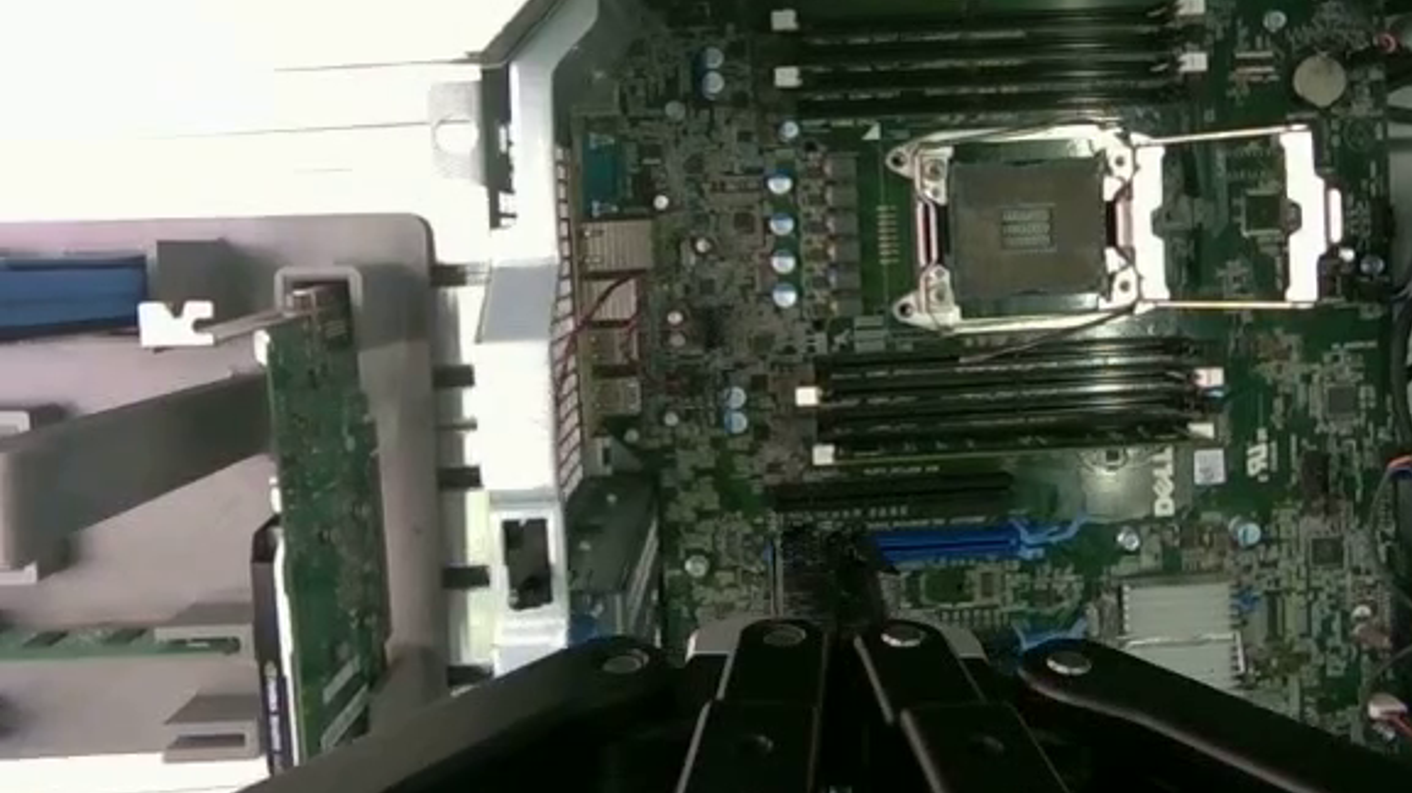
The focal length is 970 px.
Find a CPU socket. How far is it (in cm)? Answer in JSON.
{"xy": [1036, 238], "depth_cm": 36.1}
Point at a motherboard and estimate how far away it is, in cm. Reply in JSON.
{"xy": [992, 292], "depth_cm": 36.1}
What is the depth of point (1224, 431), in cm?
36.9
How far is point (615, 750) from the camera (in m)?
0.094
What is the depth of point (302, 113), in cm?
37.4
